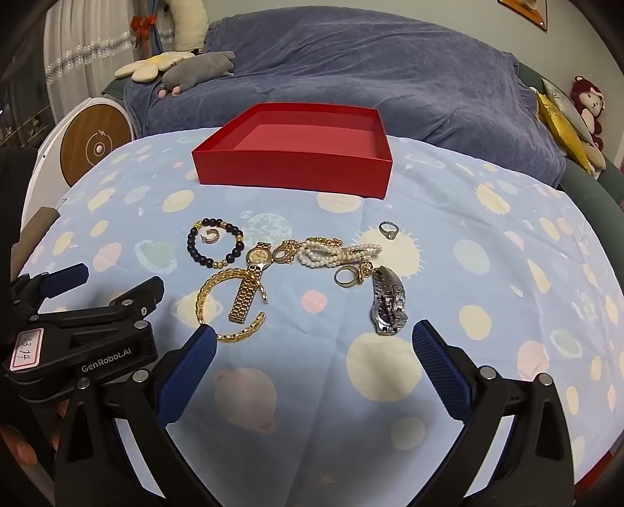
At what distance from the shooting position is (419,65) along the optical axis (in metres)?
0.85

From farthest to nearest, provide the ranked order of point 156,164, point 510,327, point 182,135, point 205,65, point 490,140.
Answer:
1. point 205,65
2. point 490,140
3. point 182,135
4. point 156,164
5. point 510,327

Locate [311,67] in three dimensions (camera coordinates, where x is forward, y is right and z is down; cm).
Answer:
(95.0, -0.7, -94.2)

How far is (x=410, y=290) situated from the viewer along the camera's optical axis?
186 millimetres

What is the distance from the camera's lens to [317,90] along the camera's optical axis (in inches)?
29.79

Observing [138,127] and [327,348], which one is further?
[138,127]

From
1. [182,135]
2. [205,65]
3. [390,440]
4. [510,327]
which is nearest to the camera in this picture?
[390,440]

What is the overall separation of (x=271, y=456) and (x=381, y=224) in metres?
0.22

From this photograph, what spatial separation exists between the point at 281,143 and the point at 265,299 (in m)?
0.29

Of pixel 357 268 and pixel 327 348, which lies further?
pixel 357 268

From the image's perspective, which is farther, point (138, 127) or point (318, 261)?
point (138, 127)

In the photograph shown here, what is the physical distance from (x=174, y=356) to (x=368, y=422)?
11.8 cm

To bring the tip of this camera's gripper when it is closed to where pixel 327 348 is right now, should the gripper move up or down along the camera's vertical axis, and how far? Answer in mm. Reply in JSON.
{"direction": "down", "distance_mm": 28}

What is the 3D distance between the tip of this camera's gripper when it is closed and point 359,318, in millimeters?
54

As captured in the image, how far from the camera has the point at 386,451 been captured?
0.344 feet

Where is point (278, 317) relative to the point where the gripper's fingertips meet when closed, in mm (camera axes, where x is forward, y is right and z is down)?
(41, -26, 10)

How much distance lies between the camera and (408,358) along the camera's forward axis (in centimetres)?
14.7

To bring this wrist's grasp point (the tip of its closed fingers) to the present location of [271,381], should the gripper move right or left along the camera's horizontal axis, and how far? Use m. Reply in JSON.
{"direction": "left", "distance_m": 0.027}

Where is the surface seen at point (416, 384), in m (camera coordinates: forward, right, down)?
(0.134, 0.071, 0.089)

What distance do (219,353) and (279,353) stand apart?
43 mm

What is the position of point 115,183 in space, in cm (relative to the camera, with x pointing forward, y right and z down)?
(31.6, -36.1, -12.7)

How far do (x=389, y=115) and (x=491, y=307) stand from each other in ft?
2.62

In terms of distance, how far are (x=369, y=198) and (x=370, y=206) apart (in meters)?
0.01

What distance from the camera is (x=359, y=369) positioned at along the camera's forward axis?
144 mm

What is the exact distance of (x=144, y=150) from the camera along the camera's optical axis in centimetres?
40.7

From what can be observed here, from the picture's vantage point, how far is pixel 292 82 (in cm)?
81.9

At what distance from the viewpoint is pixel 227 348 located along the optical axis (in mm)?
152
